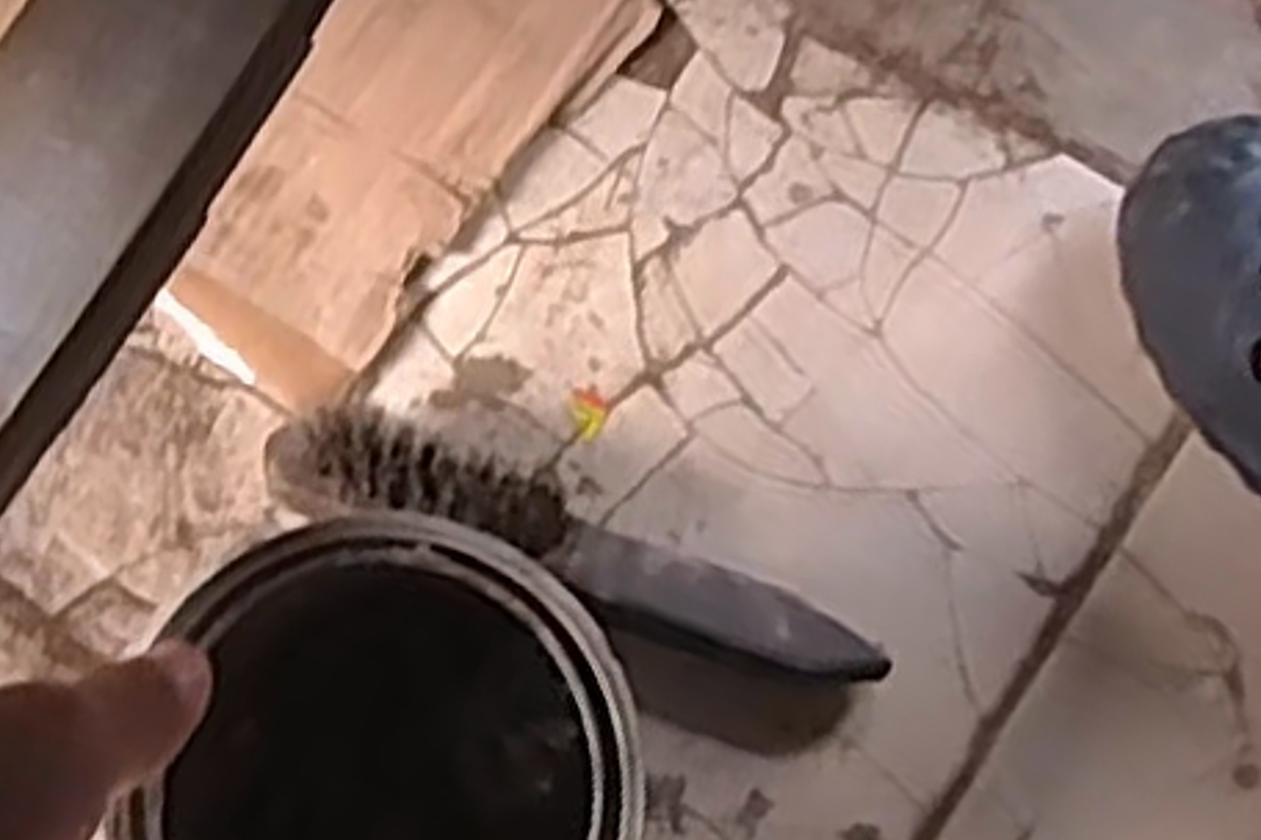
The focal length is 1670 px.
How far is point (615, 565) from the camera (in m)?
0.603
